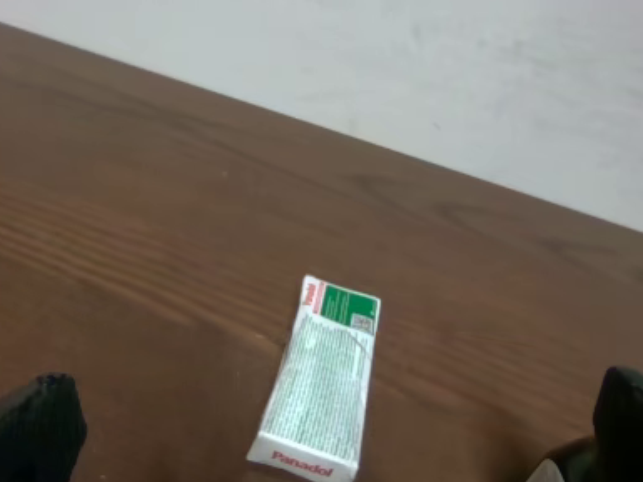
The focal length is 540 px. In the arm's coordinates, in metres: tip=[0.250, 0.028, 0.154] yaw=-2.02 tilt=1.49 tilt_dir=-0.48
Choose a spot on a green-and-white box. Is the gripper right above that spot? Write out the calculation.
Green-and-white box: at (309, 439)
Where the gripper would land: below the picture
Error right in the picture ~ 0.033 m
Error up in the picture ~ 0.095 m
Picture right, in the arm's axes = (cos(yaw), sin(yaw)) = (cos(-2.02), sin(-2.02)) = (-0.434, -0.901)
Picture up, in the arm's axes = (-sin(yaw), cos(yaw)) = (0.901, -0.434)
Move = error right * picture right + error up * picture up = 0.033 * (-0.434, -0.901) + 0.095 * (0.901, -0.434) = (0.071, -0.071) m
New position = tip + move = (0.250, 0.028) + (0.071, -0.071) = (0.321, -0.043) m
Distance to move = sqrt(0.071**2 + (-0.071)**2) = 0.100 m
Lined up (within 0.02 m)? 0.100 >= 0.02, so no
